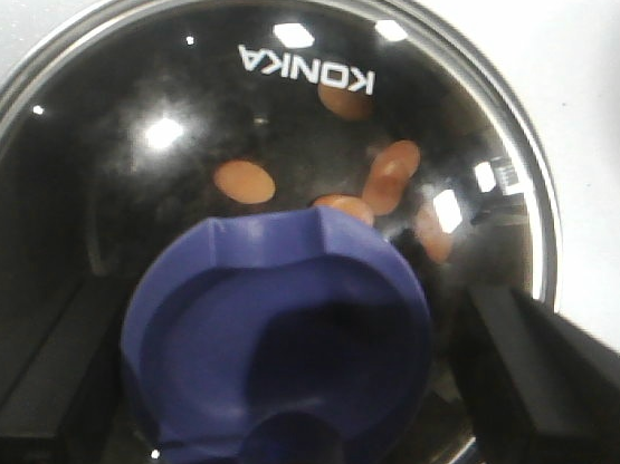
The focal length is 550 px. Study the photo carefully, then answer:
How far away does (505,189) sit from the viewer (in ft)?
0.57

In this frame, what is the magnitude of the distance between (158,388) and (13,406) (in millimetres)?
24

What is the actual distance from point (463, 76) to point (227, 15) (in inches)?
2.88

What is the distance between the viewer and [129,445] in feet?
0.47

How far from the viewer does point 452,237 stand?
0.21 m

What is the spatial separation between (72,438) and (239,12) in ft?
0.41

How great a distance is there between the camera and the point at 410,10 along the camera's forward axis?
170 millimetres

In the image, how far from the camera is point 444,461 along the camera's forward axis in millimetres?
171

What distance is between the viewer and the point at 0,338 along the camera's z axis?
157 millimetres

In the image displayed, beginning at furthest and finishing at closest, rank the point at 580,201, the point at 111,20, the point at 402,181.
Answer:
the point at 580,201 → the point at 402,181 → the point at 111,20

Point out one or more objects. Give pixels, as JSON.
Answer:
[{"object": "glass lid", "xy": [164, 119]}]

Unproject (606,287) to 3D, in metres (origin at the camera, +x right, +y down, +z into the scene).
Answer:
(0.142, 0.026, 0.271)

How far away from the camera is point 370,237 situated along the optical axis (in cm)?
9.7

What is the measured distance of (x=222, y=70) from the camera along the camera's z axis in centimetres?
18.3

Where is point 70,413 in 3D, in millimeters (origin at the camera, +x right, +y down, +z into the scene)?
(-32, 24, 75)

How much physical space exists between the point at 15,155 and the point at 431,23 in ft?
0.43

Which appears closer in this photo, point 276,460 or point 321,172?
point 276,460

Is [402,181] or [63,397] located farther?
[402,181]
